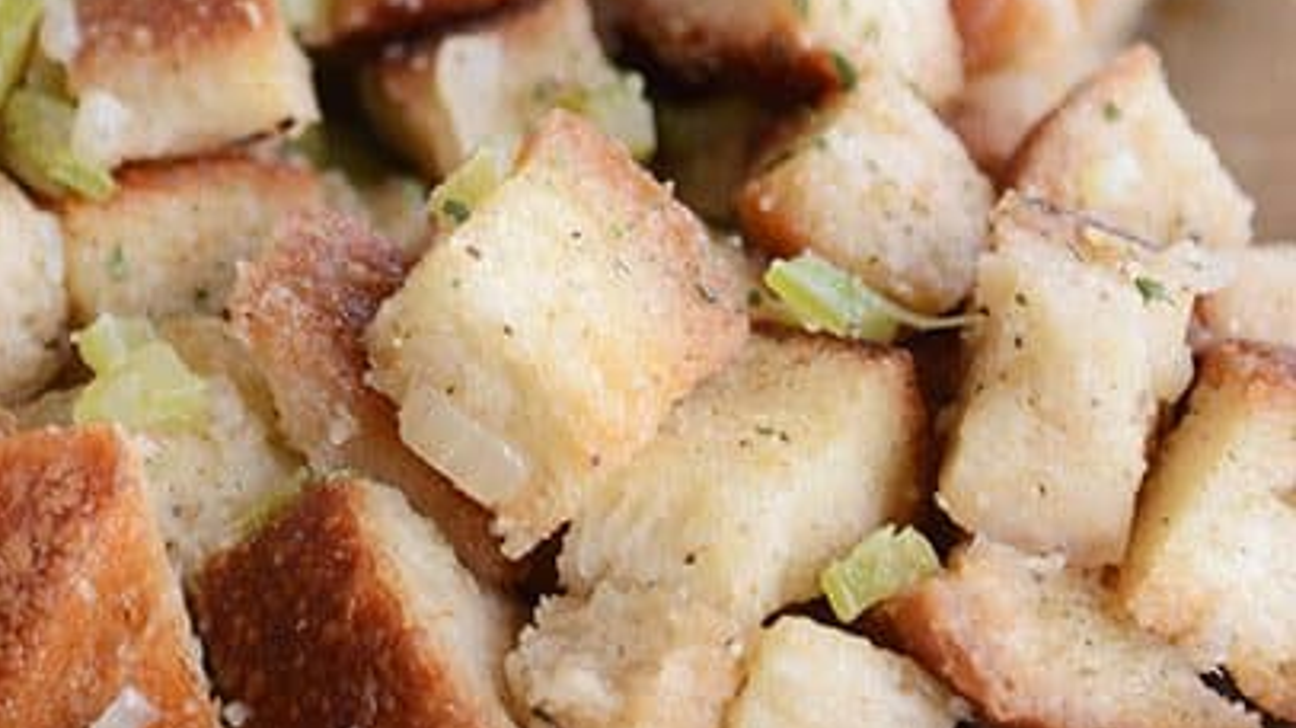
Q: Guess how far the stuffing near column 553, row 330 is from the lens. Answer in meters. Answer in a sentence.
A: It's 0.394 m away.
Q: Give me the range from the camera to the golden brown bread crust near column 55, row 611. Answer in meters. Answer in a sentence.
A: The golden brown bread crust near column 55, row 611 sits about 0.386 m away.
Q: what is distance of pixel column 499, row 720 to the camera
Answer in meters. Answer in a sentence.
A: Pixel column 499, row 720 sits about 0.392 m away.
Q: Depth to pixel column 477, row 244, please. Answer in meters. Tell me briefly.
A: About 0.400 m.
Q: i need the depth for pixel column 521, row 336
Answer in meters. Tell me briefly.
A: 0.393 m or so.
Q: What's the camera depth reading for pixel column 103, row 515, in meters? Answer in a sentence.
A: That's 0.390 m.
